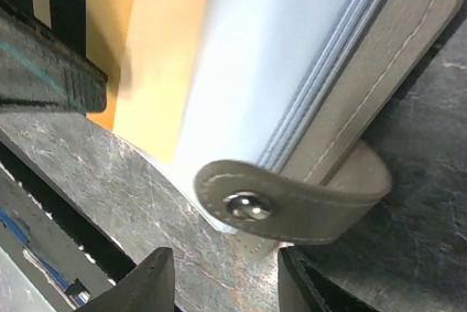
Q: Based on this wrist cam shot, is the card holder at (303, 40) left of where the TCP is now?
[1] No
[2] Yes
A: [1] No
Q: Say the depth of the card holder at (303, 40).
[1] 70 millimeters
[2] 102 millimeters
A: [2] 102 millimeters
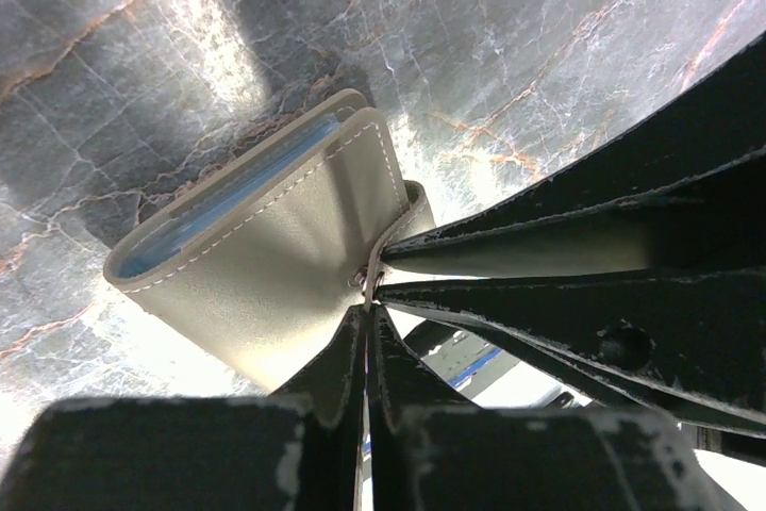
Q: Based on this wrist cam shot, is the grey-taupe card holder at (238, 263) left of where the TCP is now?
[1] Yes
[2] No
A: [1] Yes
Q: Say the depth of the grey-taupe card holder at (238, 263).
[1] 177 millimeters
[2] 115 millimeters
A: [2] 115 millimeters
